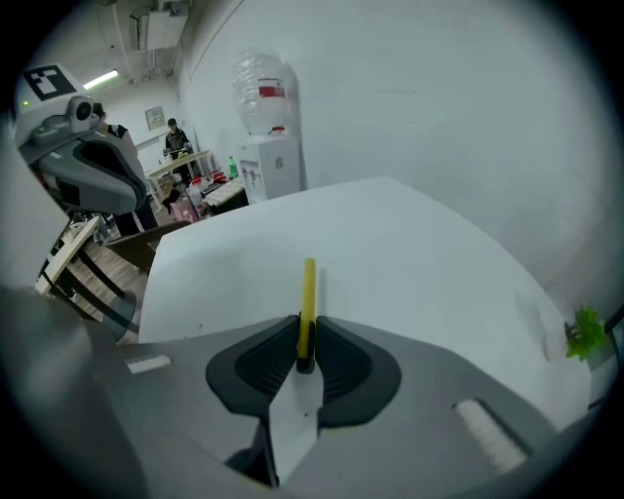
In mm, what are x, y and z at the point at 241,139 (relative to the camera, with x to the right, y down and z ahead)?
(-650, -997, 1125)

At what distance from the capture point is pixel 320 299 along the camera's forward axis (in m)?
0.141

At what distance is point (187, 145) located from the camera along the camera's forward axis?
7.475 ft

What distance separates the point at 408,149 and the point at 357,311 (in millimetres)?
634

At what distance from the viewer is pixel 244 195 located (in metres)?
1.068

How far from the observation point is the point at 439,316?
11.9 centimetres

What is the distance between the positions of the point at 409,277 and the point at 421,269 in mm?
26

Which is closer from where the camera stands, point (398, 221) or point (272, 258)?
point (272, 258)

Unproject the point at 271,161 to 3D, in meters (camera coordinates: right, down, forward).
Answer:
(-0.213, -0.462, 0.719)

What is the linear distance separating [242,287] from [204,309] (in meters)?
0.047

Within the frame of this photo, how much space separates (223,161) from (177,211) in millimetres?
1141

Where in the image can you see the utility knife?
(308, 298)

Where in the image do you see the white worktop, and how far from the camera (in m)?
(410, 254), 0.183 m

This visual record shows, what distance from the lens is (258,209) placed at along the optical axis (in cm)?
26.6

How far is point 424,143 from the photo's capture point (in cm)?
39.5

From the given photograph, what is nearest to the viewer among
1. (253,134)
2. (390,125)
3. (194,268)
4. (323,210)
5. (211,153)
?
(194,268)

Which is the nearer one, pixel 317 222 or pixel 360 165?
pixel 317 222

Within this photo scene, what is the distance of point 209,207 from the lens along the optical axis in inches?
37.65

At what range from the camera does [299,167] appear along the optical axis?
34.86 inches
